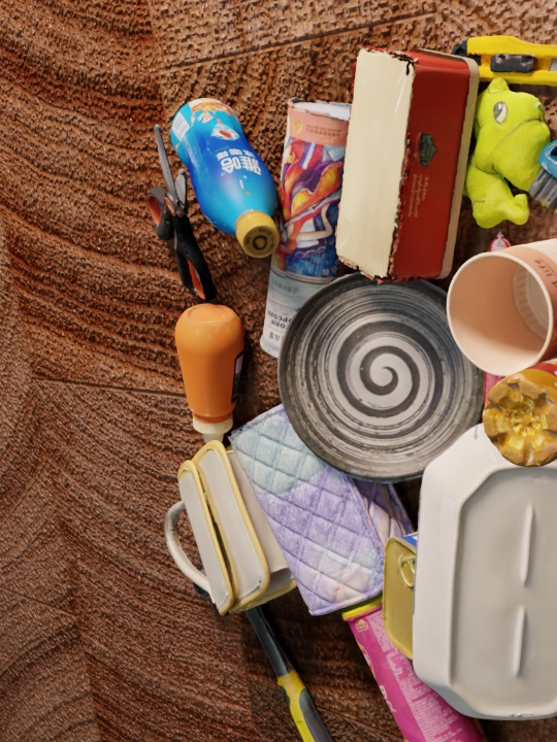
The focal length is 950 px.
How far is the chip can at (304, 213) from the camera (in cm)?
80.4
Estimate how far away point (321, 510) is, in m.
0.835
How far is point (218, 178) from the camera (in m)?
0.760
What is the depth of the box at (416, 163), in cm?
72.0
